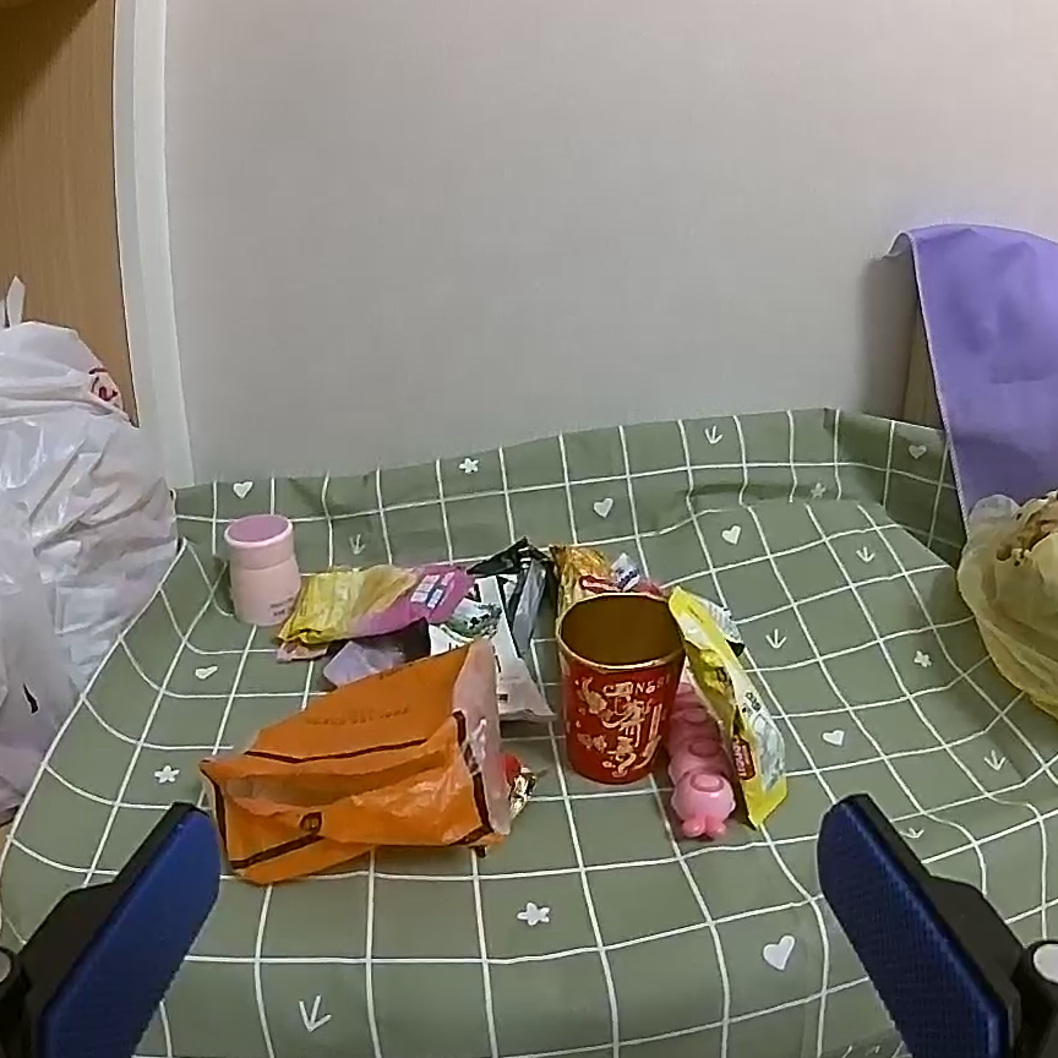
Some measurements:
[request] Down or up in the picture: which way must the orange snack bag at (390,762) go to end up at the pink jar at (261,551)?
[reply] up
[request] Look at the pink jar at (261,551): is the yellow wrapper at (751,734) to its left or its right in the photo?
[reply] right
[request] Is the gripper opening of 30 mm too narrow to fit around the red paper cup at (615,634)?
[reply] yep
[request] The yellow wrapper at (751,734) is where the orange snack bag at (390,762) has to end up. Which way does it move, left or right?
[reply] right
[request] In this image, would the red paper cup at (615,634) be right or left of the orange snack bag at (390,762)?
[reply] right
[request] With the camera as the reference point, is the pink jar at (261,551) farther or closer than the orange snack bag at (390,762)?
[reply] farther
